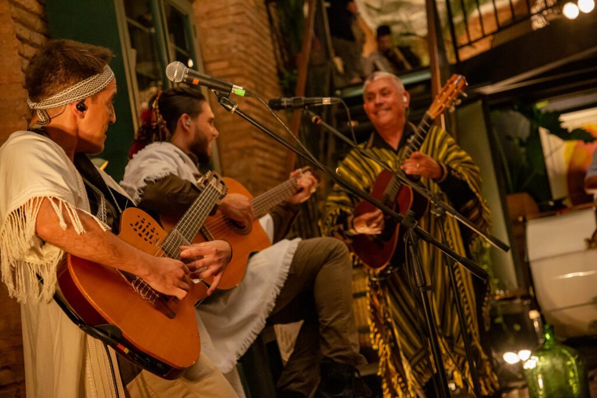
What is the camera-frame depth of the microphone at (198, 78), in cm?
209.8
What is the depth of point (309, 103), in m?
2.400
